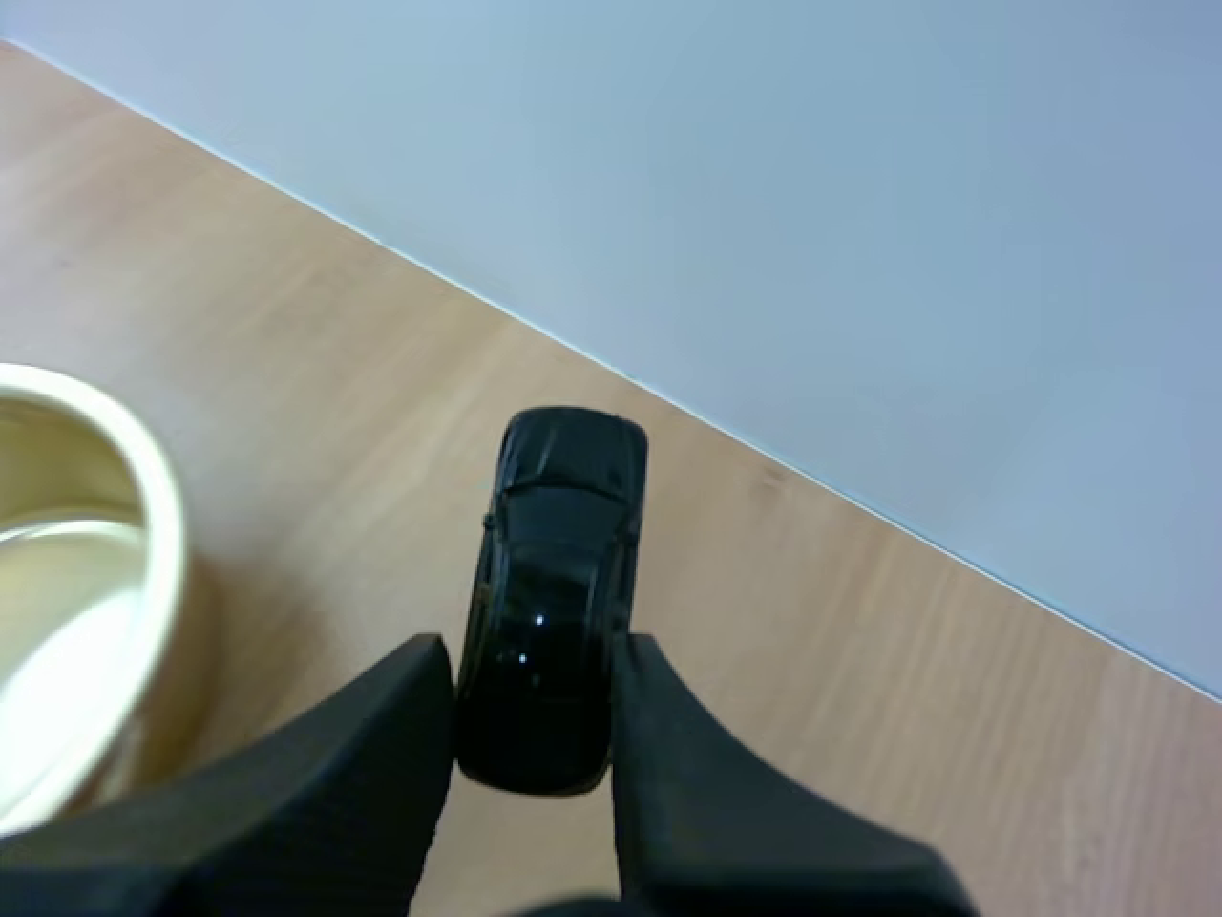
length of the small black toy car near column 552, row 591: 6.6 cm
